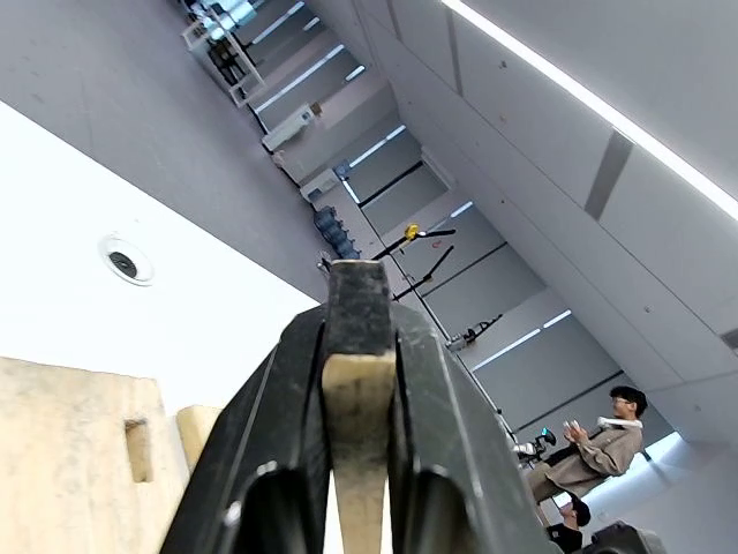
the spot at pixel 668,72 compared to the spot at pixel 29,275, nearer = The spot at pixel 29,275.
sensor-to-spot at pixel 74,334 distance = 0.244 m.
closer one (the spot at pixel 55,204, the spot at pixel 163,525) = The spot at pixel 163,525.
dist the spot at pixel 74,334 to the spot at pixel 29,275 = 0.049 m.
